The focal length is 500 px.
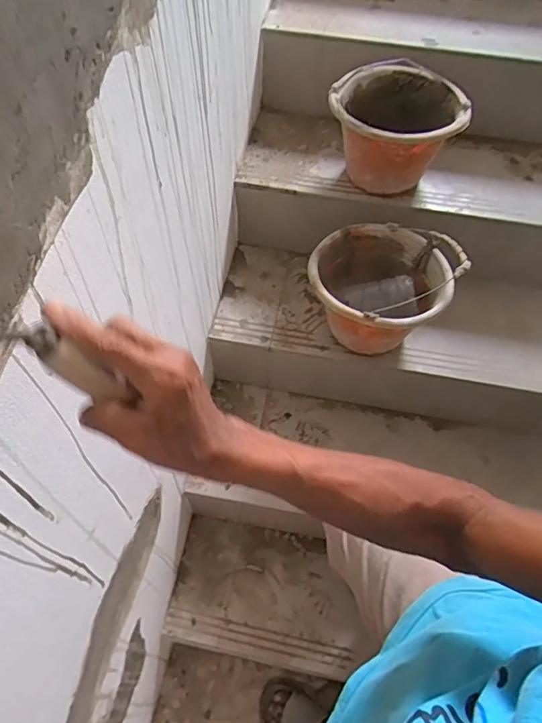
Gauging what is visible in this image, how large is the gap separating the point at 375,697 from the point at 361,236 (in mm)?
765

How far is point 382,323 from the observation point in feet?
2.77

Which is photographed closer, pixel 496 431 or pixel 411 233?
pixel 411 233

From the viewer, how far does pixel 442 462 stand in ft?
3.54

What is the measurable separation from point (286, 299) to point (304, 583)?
25.00 inches

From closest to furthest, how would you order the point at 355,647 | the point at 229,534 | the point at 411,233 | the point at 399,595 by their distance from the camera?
the point at 399,595 < the point at 411,233 < the point at 355,647 < the point at 229,534

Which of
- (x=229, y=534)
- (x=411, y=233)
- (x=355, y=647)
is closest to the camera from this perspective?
(x=411, y=233)

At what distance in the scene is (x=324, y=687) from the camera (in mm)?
1105

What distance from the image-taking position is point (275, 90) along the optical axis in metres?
1.14

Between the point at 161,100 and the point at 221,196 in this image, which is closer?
the point at 161,100

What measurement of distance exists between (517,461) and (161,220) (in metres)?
0.86

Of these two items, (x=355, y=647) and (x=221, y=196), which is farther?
(x=355, y=647)

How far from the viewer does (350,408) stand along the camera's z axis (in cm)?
112.1

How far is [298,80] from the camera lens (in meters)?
1.10

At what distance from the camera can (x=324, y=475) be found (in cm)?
39.5

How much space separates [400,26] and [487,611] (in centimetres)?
114.4

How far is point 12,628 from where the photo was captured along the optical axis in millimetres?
461

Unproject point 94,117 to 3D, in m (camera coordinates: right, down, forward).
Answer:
(-0.159, -0.220, 0.451)

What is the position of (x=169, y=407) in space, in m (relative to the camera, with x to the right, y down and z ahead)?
(-0.068, 0.031, 0.336)

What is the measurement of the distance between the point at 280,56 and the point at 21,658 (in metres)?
1.13

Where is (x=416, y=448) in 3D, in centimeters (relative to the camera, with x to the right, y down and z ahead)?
(31.8, 19.0, 109.5)

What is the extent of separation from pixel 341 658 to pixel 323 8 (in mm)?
1363

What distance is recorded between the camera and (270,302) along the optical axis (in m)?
1.07
